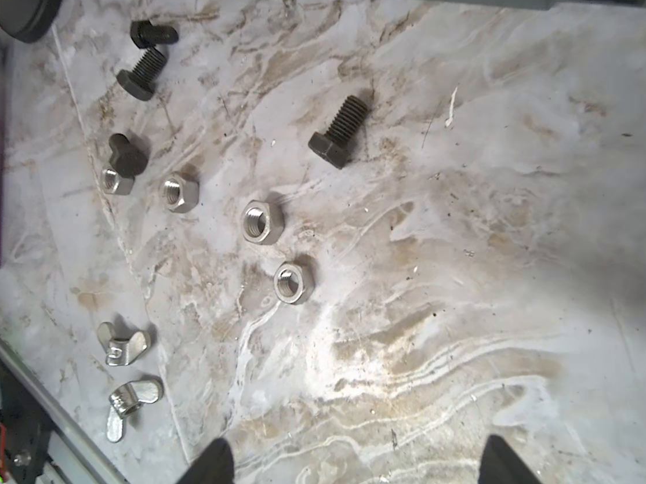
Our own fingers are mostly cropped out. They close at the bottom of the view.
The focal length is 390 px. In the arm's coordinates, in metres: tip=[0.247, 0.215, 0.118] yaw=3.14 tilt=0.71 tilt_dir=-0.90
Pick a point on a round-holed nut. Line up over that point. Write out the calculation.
Round-holed nut: pixel (262, 217)
Going straight down, the gripper lands at: (462, 365)
Offset right in the picture ≈ -0.120 m
Offset up in the picture ≈ 0.072 m
Picture right, in the arm's axes = (cos(yaw), sin(yaw)) = (cos(3.14), sin(3.14)) = (-1.000, 0.002)
Picture up, in the arm's axes = (-sin(yaw), cos(yaw)) = (-0.002, -1.000)
Move = offset right * picture right + offset up * picture up = -0.120 * (-1.000, 0.002) + 0.072 * (-0.002, -1.000) = (0.120, -0.072) m
Goal = tip + move = (0.247, 0.215) + (0.120, -0.072) = (0.367, 0.143) m
Length of the move = sqrt(0.120^2 + (-0.072)^2) = 0.140 m
Lined up already (within 0.02 m)? 0.140 >= 0.02, so no
